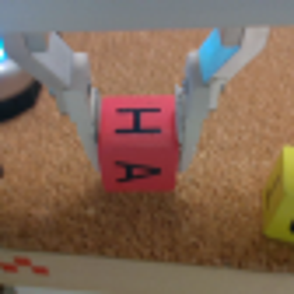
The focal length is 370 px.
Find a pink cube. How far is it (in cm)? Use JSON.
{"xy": [138, 152], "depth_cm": 18.2}
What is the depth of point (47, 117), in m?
0.251
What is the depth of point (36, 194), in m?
0.203
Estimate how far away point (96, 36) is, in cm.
34.0
